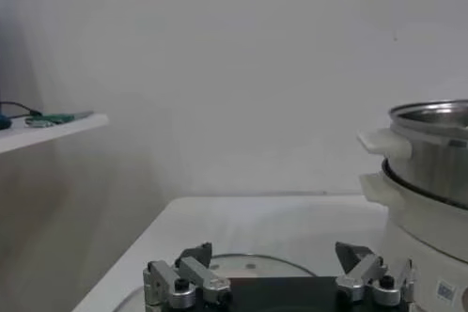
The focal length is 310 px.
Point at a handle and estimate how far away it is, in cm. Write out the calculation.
Pixel: (382, 142)
Endpoints: (360, 142), (410, 144)
Span in the image = √((410 − 360)² + (144 − 142)²) = 50 px
Physical span ≈ 5.3 cm
Depth = focal length × physical span ÷ span in the image = 310 × 5.3 ÷ 50 = 32.9 cm
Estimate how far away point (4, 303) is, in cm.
92.1
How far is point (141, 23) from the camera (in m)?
0.64
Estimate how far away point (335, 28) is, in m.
0.60
